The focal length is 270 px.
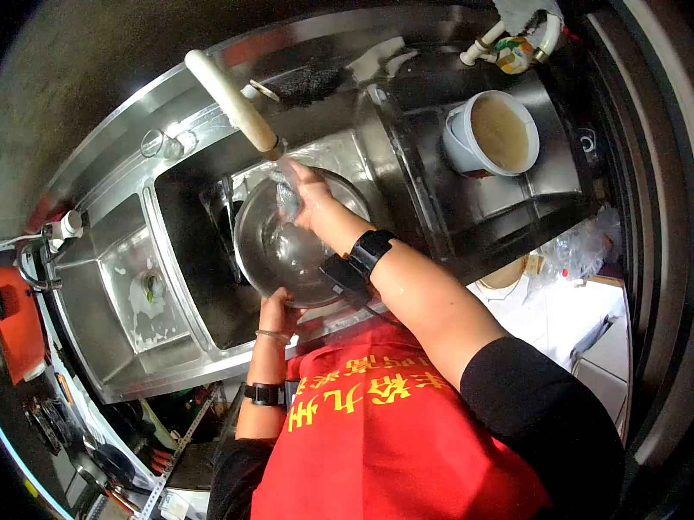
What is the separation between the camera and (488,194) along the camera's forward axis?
776 millimetres

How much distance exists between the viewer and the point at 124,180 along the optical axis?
1.472 ft

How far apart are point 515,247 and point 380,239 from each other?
17.20 inches

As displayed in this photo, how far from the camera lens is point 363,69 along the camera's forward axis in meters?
0.45

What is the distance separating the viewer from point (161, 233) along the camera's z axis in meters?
0.47

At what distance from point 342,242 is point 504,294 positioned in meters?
1.00

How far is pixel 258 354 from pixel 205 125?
45.5 centimetres

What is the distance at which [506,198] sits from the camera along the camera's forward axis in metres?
0.79

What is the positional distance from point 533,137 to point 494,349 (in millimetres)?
668

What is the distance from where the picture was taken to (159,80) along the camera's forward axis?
0.29 m

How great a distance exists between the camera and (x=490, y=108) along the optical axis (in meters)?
0.58

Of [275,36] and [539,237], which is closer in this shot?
[275,36]

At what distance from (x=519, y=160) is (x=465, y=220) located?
0.915ft

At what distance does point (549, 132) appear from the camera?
687 millimetres

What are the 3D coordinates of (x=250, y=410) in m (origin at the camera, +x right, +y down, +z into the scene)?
(-0.156, 0.240, 0.354)

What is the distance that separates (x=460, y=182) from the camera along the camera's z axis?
30.79 inches

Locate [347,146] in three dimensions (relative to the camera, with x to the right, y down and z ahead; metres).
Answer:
(0.000, -0.330, 0.727)

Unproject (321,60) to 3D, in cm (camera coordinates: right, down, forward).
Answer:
(-5.6, -39.1, 41.3)

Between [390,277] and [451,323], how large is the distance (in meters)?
0.09
